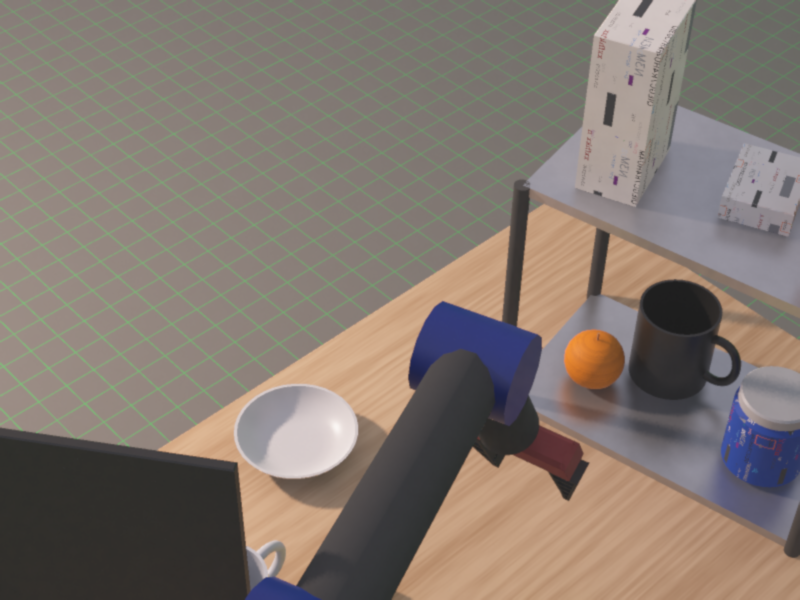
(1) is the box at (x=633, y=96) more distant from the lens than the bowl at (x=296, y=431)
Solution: No
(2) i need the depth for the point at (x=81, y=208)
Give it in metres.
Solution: Approximately 2.74 m
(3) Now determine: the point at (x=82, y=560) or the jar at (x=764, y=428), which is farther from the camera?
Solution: The jar at (x=764, y=428)
